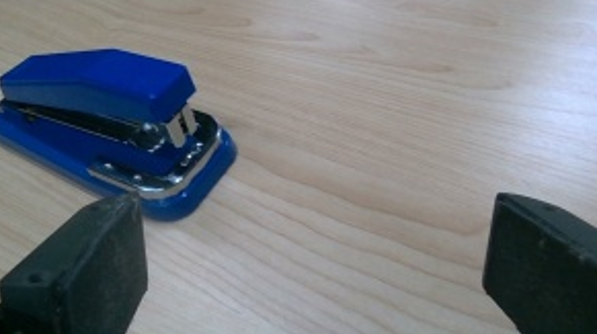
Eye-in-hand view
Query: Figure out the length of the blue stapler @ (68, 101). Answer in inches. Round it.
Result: 5 in
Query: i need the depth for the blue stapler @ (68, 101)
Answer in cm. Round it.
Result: 20 cm
